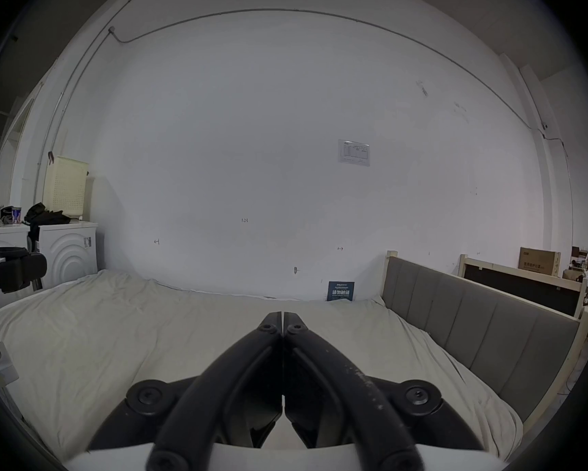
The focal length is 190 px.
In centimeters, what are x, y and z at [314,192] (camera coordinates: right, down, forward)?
(13.1, -26.6, 118.9)

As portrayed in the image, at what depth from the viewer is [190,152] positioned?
3.680 feet

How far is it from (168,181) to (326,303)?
1319 mm

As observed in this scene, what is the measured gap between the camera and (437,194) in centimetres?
123.7

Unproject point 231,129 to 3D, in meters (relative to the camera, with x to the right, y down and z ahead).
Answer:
(-0.417, -0.711, 1.128)

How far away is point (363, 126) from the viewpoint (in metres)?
1.18

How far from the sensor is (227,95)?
1102 millimetres

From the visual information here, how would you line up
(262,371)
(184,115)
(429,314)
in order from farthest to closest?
1. (184,115)
2. (429,314)
3. (262,371)

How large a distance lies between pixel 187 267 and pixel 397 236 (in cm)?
145.4

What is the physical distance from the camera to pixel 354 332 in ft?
2.52

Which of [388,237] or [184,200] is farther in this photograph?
[388,237]

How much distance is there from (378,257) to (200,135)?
4.868 feet

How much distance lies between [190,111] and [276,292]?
56.26 inches

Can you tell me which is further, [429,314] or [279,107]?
[279,107]

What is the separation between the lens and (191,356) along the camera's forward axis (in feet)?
1.64

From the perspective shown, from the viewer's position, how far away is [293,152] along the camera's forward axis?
1.17 meters

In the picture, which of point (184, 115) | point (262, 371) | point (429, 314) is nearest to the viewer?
point (262, 371)

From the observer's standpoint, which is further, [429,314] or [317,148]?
[317,148]

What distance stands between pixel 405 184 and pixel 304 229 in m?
0.80

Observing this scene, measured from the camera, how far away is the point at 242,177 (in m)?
1.16

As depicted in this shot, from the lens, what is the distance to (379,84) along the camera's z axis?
1.16 m

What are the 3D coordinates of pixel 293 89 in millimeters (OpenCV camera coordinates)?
(4, -1033, 1128)

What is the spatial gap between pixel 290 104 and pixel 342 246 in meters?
1.03
